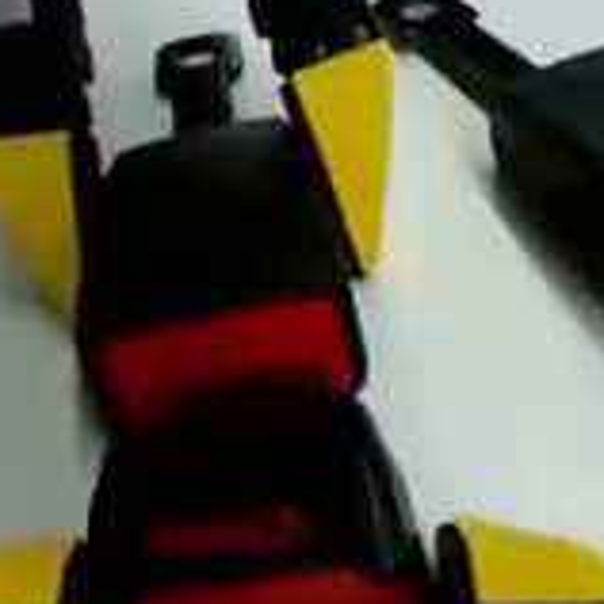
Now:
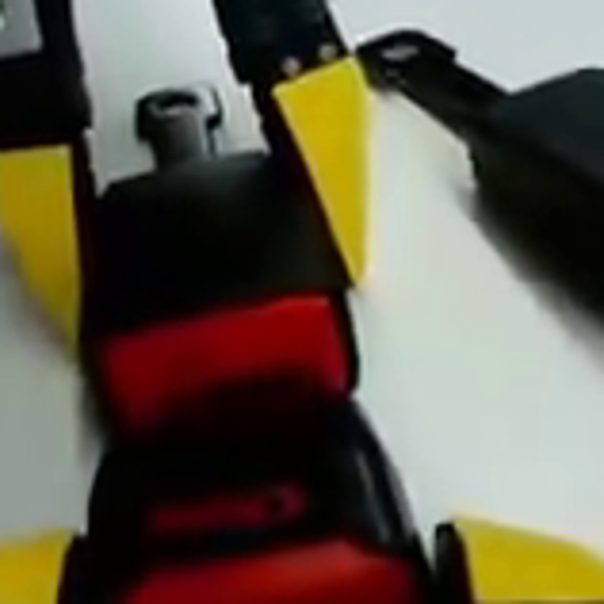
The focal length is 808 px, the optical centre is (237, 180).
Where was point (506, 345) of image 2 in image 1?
[523, 340]
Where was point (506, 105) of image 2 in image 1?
[532, 80]
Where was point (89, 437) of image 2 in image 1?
[90, 431]
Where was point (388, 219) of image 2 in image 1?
[402, 200]
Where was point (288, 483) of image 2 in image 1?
[291, 505]
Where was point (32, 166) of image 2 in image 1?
[25, 152]
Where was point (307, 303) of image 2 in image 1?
[314, 306]
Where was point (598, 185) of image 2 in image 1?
out of view
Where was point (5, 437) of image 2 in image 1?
[7, 418]
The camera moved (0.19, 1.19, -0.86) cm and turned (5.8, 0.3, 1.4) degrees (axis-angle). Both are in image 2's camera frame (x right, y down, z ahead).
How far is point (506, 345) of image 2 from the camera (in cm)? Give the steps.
In image 1: (523, 340)
Lens distortion: too large to triangulate
Depth by eye: about 15.8 cm
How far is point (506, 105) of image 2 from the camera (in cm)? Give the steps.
In image 1: (532, 80)
Lens distortion: too large to triangulate
Depth by eye: about 19.1 cm
